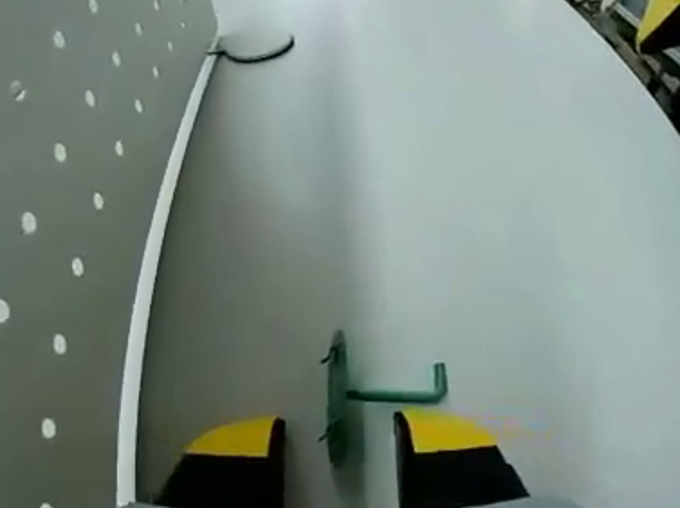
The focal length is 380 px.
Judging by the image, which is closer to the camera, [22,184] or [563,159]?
[22,184]

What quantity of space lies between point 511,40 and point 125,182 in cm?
28.8

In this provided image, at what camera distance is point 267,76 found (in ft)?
0.727

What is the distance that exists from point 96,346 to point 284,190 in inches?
4.23

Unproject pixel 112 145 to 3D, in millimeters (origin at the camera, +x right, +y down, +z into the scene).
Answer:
(-85, -40, 120)

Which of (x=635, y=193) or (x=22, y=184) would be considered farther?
(x=635, y=193)

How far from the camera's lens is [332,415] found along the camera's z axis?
0.401ft

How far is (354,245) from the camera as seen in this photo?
0.160 m

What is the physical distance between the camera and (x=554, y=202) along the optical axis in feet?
0.557

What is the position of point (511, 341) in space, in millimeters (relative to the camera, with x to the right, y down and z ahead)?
(68, 35, 138)

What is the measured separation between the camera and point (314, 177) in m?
0.179

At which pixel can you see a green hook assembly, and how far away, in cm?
(338,404), 12.5 cm

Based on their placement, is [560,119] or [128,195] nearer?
[128,195]

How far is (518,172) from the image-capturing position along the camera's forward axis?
179 mm

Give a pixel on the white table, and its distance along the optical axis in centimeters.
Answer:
(475,159), 18.3 centimeters

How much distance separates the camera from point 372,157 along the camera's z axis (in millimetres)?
184

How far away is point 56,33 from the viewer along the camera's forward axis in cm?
7.7

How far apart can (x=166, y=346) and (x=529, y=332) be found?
0.479 ft

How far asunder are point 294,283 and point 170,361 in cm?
6.0

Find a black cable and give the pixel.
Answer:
(264, 58)
